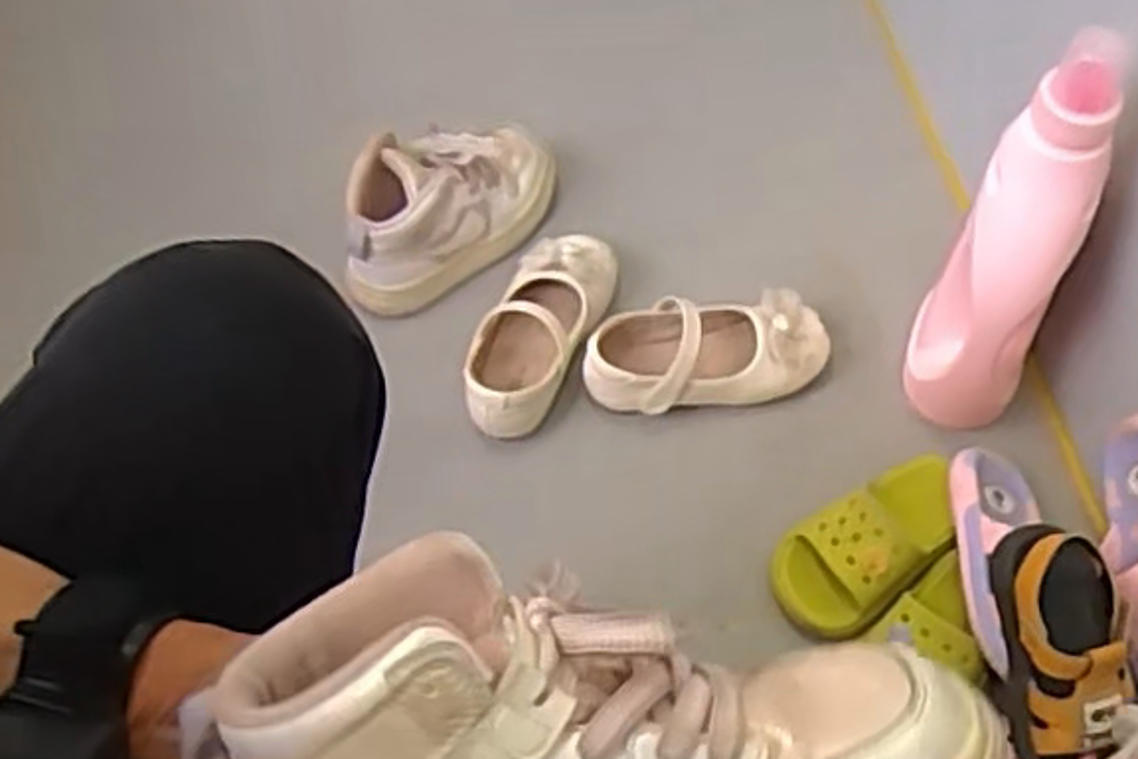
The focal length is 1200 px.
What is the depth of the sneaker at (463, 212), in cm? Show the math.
Edge pixels: (346, 206), (552, 206)
Real size parallel to the image plane ≈ 16.1 cm
Size in pixels = 552 - 346 = 206 px
Depth = focal length × real size / size in pixels = 1200 × 16.1 / 206 = 93.8 cm
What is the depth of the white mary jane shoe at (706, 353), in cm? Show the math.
Edge pixels: (582, 364), (831, 342)
Real size parallel to the image plane ≈ 18.8 cm
Size in pixels = √((831 - 582)² + (364 - 342)²) = 250 px
Depth = focal length × real size / size in pixels = 1200 × 18.8 / 250 = 90.2 cm
